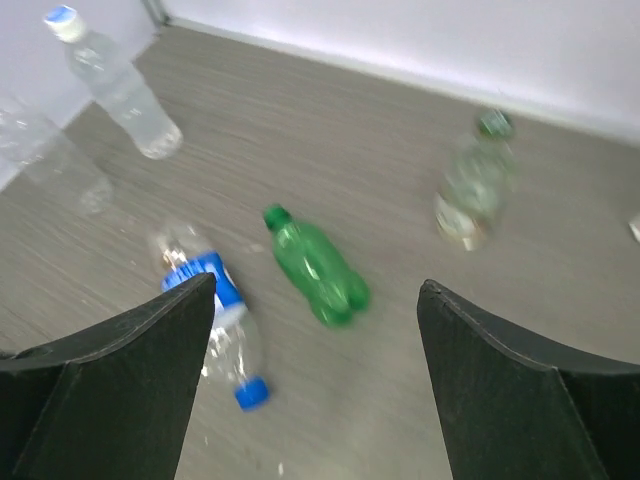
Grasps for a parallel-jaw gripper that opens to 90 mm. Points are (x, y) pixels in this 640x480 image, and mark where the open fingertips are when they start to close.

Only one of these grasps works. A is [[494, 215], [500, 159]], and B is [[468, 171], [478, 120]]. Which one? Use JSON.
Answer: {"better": "B", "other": "finger_hits_object"}

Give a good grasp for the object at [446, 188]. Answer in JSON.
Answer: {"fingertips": [[441, 140], [530, 166]]}

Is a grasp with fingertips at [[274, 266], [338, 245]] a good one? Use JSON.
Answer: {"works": true}

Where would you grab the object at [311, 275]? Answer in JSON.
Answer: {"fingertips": [[279, 284], [336, 240]]}

